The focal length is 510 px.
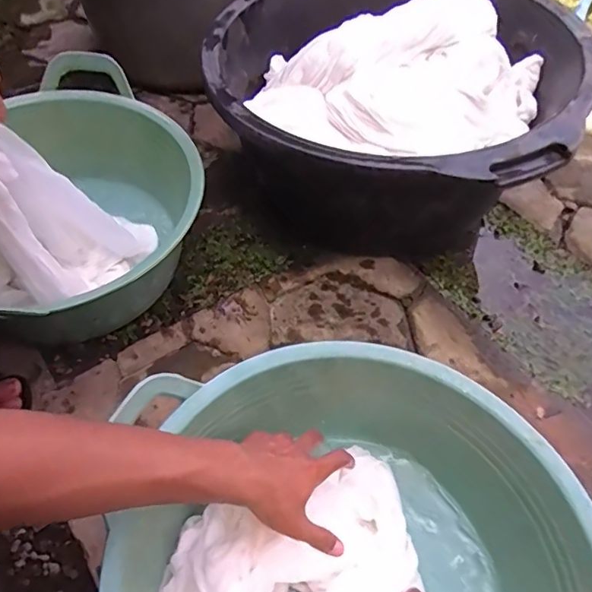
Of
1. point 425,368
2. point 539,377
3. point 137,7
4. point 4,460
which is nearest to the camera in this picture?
point 4,460

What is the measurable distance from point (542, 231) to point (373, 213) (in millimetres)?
294

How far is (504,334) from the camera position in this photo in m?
0.732

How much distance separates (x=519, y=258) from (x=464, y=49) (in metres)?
0.314

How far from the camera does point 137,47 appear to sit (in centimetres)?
102.7

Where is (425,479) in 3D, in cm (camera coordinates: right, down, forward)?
(14.2, 20.4, 58.1)

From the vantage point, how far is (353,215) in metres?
0.752

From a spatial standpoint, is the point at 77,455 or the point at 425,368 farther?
the point at 425,368

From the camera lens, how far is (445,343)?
71.7cm

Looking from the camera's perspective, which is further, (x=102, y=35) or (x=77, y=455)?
(x=102, y=35)

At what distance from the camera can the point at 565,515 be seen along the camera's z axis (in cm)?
46.6

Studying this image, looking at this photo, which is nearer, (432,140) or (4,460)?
(4,460)

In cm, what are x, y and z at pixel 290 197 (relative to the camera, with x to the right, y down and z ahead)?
(-1.0, -15.3, 81.3)

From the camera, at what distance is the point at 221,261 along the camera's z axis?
783 mm

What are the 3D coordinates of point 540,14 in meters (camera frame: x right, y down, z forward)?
(0.353, -0.410, 0.796)

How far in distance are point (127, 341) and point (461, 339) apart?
0.457 m

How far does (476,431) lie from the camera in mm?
532

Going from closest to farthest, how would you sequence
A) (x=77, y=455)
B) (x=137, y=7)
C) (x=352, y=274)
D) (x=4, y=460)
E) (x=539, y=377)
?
1. (x=4, y=460)
2. (x=77, y=455)
3. (x=539, y=377)
4. (x=352, y=274)
5. (x=137, y=7)

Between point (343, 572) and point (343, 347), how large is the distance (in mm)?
211

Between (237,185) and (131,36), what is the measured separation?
0.436 metres

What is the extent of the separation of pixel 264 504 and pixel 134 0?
0.949 m

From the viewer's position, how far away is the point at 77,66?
2.362ft

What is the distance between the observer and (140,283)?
2.130 ft
